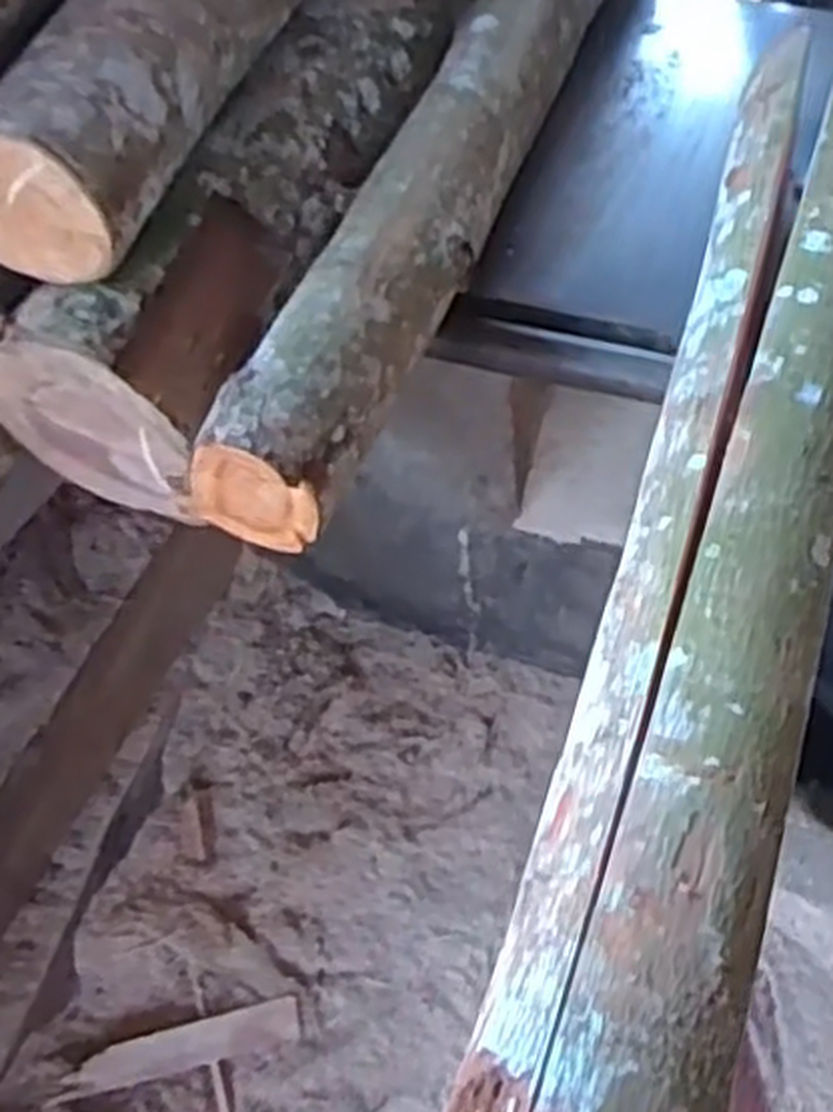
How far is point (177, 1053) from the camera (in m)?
1.435
